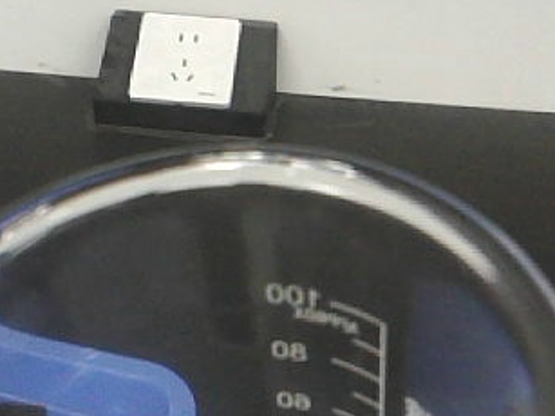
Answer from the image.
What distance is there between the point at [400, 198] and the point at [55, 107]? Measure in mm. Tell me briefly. My estimate is 718 mm.
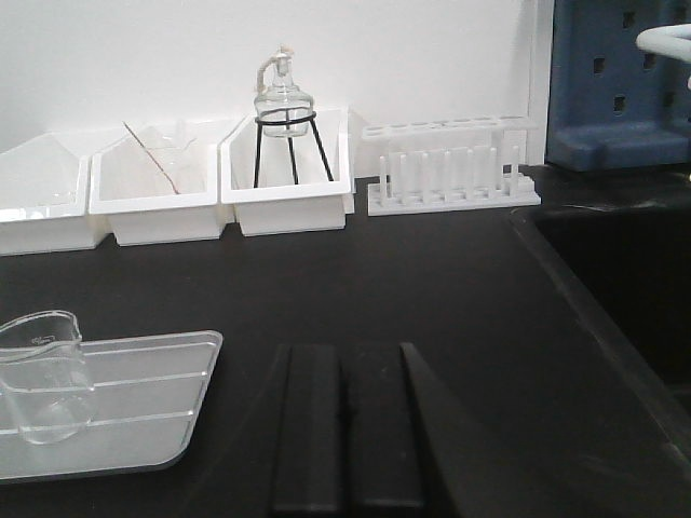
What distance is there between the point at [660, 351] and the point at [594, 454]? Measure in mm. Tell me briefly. My estimate is 458 mm.
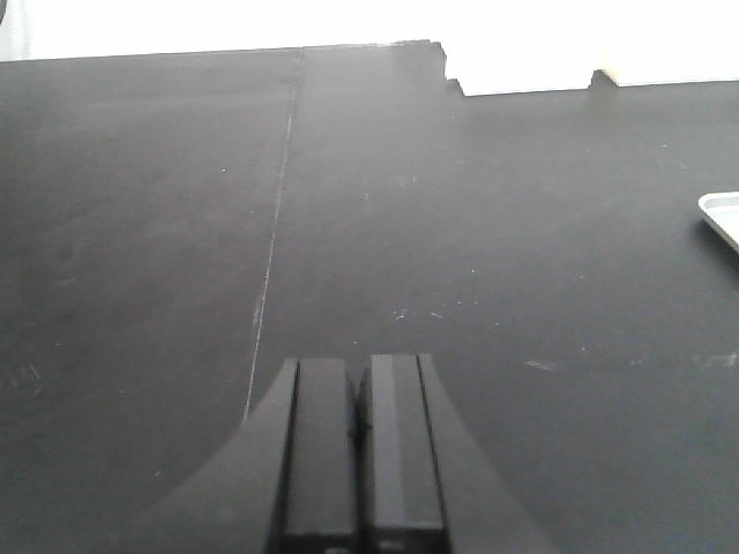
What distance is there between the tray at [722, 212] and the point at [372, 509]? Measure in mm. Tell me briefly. My estimate is 406 mm.
